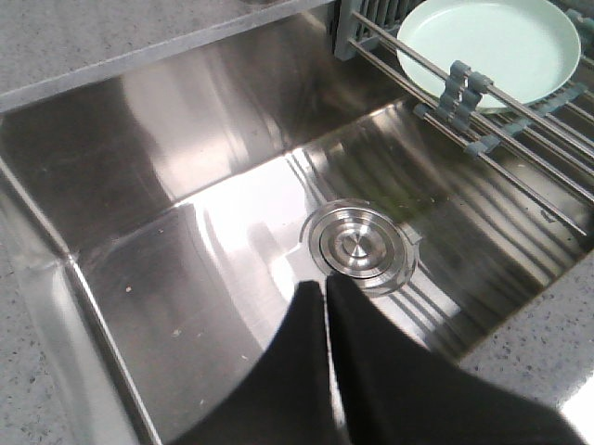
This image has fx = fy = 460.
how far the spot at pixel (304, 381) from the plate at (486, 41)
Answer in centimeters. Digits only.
52.8
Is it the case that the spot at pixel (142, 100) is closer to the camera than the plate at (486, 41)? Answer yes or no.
Yes
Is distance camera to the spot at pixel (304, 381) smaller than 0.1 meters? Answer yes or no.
Yes
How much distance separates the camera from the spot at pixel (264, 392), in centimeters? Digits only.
6.9
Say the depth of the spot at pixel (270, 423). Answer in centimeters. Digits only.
6.1
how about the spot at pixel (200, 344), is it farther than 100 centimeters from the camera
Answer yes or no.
No
